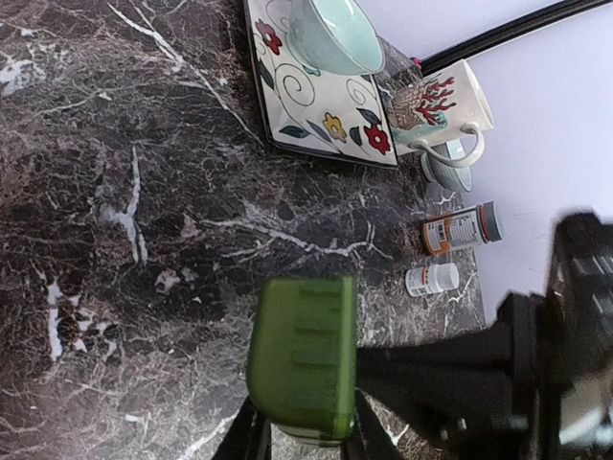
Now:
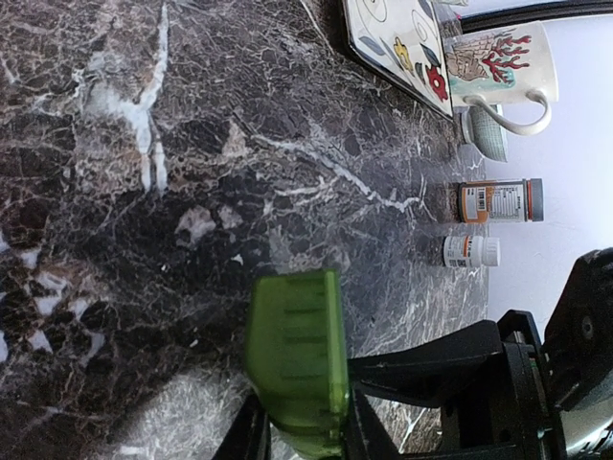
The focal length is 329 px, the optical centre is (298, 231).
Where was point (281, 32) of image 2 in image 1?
[216, 143]
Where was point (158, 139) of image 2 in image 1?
[140, 232]
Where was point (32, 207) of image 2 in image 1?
[74, 274]
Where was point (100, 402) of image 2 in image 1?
[113, 384]
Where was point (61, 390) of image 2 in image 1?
[91, 374]
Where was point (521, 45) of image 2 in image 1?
[446, 87]
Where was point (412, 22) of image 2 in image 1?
[347, 91]
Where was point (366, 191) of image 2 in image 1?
[303, 244]
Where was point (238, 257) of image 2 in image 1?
[197, 298]
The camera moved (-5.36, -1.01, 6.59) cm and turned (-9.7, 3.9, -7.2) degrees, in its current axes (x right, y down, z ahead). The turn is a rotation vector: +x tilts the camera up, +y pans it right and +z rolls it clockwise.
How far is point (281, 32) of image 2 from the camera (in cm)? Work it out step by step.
Same point in image 1: (216, 143)
Lens distortion: too large to triangulate
Depth by eye ≈ 14.0 cm
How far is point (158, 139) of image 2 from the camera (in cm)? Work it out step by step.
Same point in image 1: (140, 232)
Lens distortion: too large to triangulate
Depth by eye ≈ 9.7 cm
